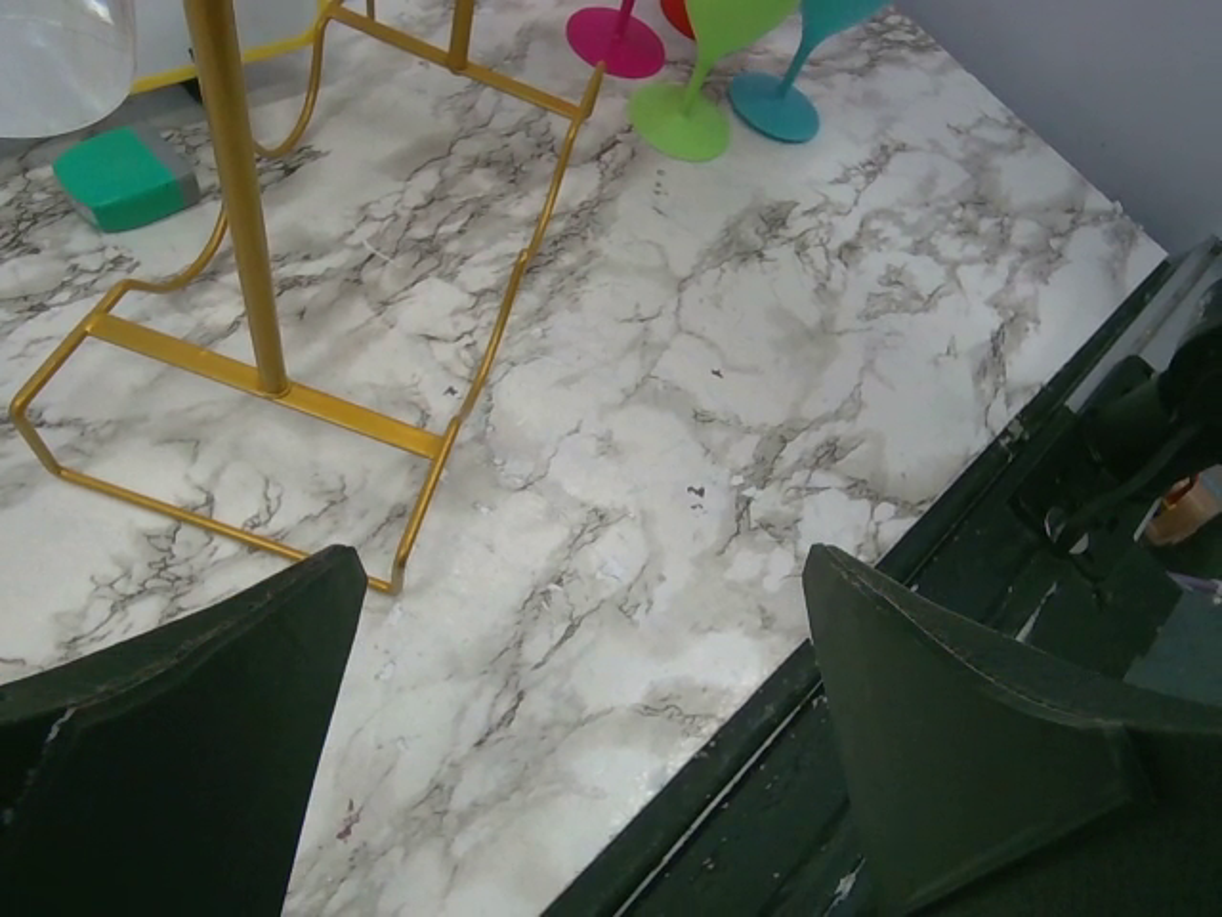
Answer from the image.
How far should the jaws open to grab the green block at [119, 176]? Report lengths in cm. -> approximately 5.3 centimetres
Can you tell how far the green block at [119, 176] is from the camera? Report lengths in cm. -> approximately 35.9 centimetres
